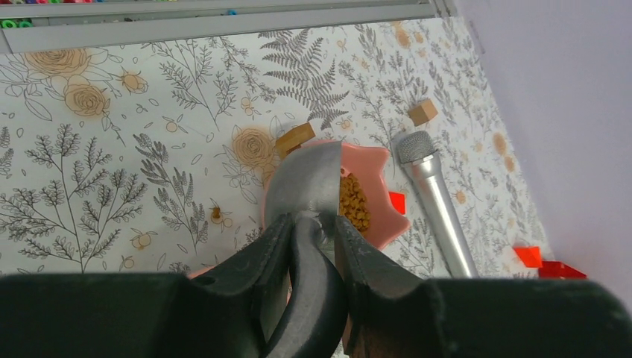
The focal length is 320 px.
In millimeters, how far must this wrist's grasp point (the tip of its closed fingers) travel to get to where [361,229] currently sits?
187

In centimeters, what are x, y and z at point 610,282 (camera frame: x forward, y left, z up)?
(54.9, -50.7, -17.2)

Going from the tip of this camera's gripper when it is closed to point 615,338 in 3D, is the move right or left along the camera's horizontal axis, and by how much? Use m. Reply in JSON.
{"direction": "right", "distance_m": 0.030}

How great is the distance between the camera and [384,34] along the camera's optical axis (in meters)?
0.456

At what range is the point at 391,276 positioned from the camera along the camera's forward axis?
7.8cm

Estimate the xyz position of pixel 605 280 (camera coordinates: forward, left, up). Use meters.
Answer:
(0.553, -0.502, -0.170)

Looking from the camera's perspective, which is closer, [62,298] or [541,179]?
[62,298]

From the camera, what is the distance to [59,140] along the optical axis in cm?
23.9

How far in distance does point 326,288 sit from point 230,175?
8.90 inches

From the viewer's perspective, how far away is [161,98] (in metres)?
0.283

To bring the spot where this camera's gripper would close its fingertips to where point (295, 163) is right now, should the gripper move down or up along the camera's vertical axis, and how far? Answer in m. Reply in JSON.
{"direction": "up", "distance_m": 0.028}

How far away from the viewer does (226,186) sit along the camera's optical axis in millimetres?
298

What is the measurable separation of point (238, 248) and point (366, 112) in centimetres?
23.2

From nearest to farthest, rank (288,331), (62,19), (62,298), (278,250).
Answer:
(62,298), (288,331), (278,250), (62,19)

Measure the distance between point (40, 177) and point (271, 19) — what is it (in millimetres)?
272

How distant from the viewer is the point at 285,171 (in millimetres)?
161

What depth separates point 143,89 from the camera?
276 mm

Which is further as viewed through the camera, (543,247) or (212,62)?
(543,247)

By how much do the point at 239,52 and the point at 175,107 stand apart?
3.64 inches

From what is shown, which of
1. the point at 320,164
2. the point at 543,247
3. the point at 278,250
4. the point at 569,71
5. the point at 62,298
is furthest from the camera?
the point at 543,247

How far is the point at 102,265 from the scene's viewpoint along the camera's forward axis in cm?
23.9

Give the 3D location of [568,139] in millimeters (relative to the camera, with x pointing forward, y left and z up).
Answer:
(524, -415, 72)

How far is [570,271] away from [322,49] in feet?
1.822

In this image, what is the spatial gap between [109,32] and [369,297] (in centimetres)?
32.8

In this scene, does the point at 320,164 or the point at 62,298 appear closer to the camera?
the point at 62,298

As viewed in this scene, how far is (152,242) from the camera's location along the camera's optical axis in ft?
0.848

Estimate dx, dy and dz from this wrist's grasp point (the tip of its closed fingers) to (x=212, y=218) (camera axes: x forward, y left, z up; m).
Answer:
(0.137, 0.092, -0.013)
